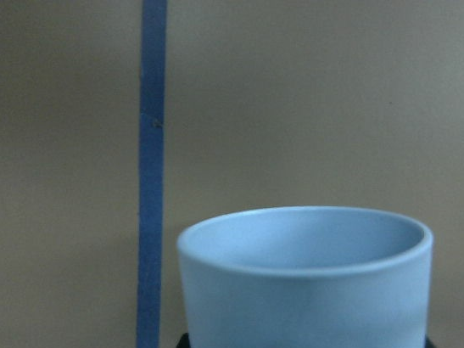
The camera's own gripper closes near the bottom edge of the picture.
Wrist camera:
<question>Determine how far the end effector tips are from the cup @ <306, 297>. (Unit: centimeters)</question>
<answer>approx 5.7 centimeters</answer>
